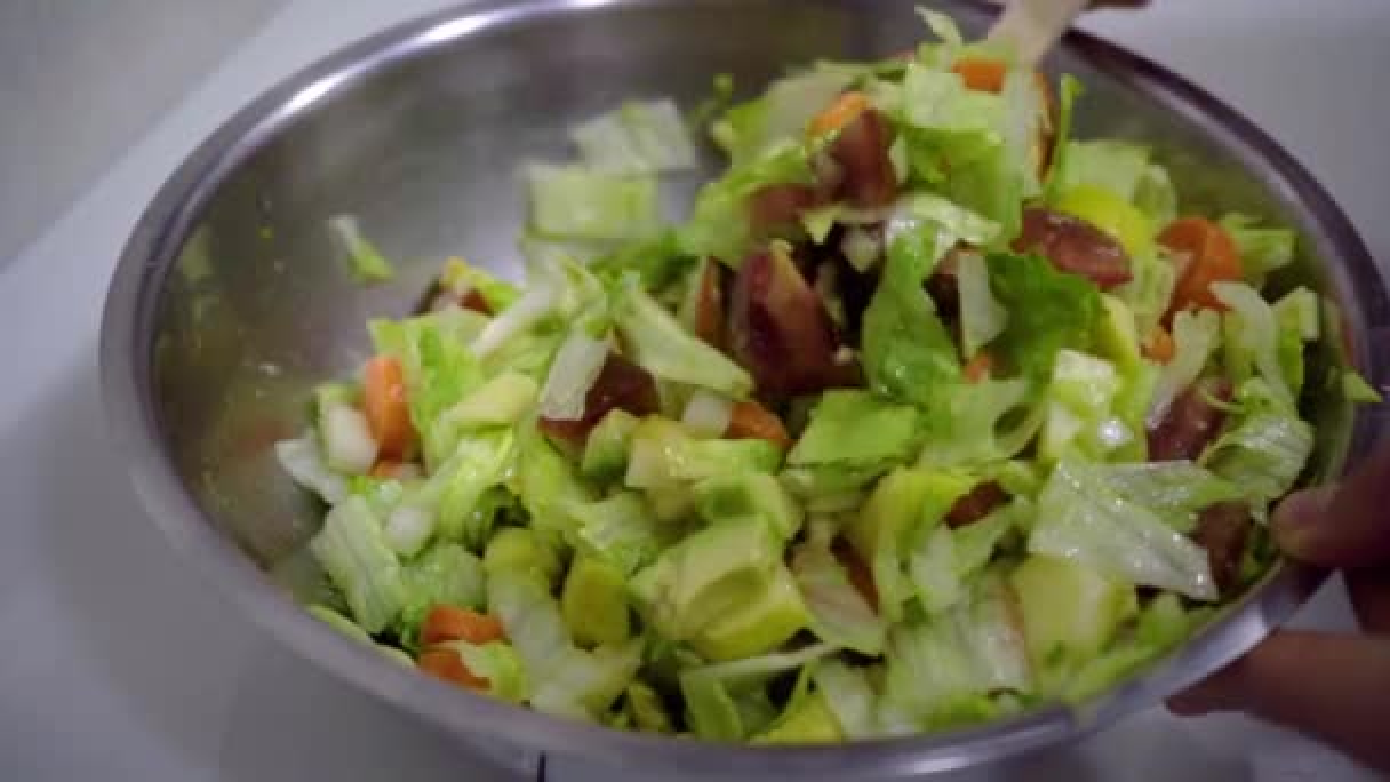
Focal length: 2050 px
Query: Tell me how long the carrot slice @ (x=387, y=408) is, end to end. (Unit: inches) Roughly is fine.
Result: close to 1in
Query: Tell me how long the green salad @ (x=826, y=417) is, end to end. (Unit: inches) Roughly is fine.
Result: close to 10in
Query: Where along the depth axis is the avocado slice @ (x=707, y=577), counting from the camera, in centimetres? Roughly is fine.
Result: That's 45cm.
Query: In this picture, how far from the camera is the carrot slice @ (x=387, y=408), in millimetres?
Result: Somewhere near 526mm.
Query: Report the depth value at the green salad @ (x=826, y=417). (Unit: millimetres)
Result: I'd say 479mm.
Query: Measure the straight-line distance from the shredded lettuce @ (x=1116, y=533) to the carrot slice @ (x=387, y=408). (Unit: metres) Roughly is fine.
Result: Straight line: 0.19m.
